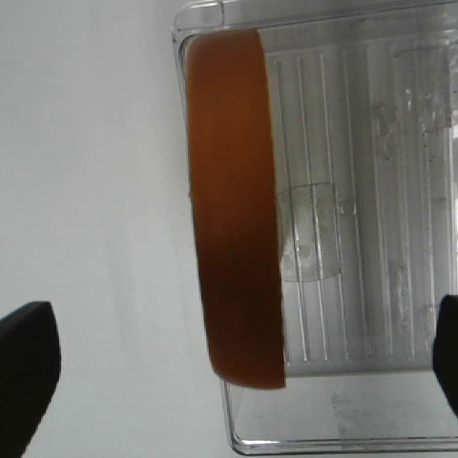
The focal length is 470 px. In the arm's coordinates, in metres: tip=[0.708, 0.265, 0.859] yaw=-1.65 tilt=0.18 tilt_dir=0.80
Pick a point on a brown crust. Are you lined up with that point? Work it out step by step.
Brown crust: pixel (232, 172)
Spot straight below the gripper: (245, 332)
Gap right in the image ≈ -0.002 m
Gap up in the image ≈ 0.044 m
Image right, in the arm's axes = (cos(yaw), sin(yaw)) = (cos(-1.65), sin(-1.65)) = (-0.079, -0.997)
Image up, in the arm's axes = (-sin(yaw), cos(yaw)) = (0.997, -0.079)
Move = gap right · image right + gap up · image up = -0.002 · (-0.079, -0.997) + 0.044 · (0.997, -0.079) = (0.044, -0.001) m
New position = tip + move = (0.708, 0.265) + (0.044, -0.001) = (0.752, 0.264) m
Distance to move = √(0.044² + (-0.001)²) = 0.044 m
Lined up (within 0.02 m)? 0.044 ≥ 0.02, so no
